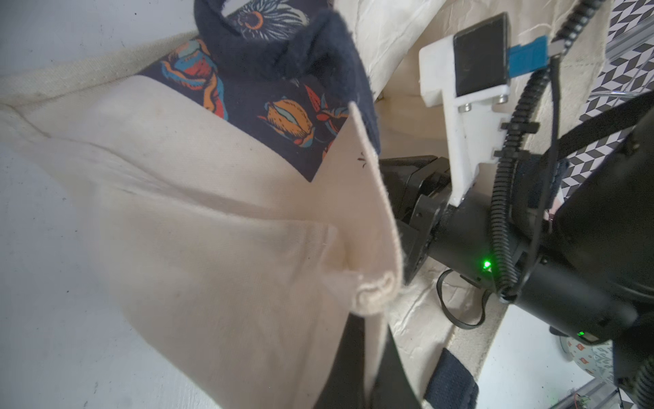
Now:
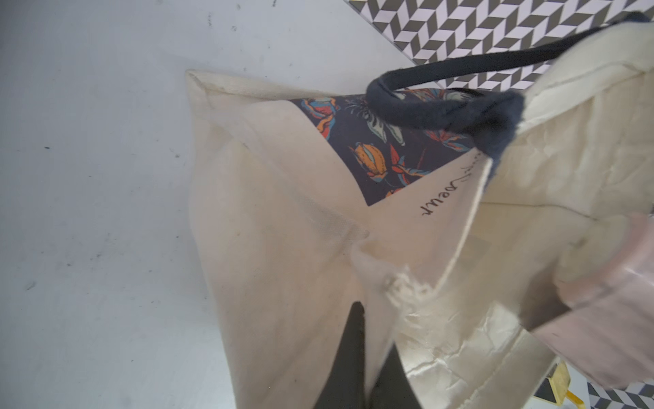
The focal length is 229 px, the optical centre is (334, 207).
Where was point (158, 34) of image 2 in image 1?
out of view
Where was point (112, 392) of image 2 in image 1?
[69, 313]
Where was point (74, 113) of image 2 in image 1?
out of view
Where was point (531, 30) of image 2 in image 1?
out of view
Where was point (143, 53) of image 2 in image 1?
out of view
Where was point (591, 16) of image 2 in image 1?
out of view
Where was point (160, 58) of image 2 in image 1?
out of view
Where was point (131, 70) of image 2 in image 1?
out of view
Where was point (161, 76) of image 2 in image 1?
out of view
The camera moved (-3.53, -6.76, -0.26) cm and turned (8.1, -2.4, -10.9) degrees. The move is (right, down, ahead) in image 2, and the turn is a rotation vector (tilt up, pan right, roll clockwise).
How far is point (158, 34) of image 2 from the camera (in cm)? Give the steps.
Same point in image 1: out of view, so can't triangulate
Estimated depth ≈ 25.0 cm
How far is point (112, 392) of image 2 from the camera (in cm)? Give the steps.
Same point in image 1: (69, 313)
Lens distortion: small, but non-square pixels can throw off triangulation
Estimated depth ≈ 16.5 cm
